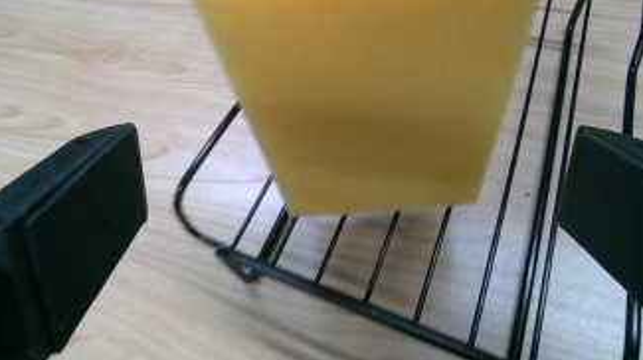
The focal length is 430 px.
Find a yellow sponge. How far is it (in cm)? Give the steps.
Location: (372, 44)
Edge pixels: (218, 52), (521, 52)
Apparent size = 521 − 218 = 303 px
True size ≈ 6.6 cm
Depth = focal length × true size ÷ apparent size = 430 × 6.6 ÷ 303 = 9.4 cm
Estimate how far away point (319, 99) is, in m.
0.106
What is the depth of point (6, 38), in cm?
32.9
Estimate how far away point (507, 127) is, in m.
0.215
